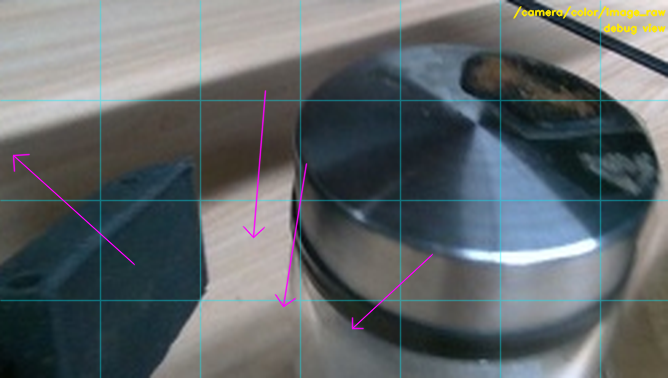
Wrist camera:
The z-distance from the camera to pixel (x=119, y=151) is 19.2 centimetres.
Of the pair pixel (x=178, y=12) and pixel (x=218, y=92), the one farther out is pixel (x=178, y=12).
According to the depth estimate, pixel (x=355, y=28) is 26.4 centimetres from the camera.
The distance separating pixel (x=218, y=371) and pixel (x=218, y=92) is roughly 11.5 centimetres.
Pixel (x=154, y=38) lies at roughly 25.0 centimetres from the camera.
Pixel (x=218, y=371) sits 13.3 centimetres from the camera.
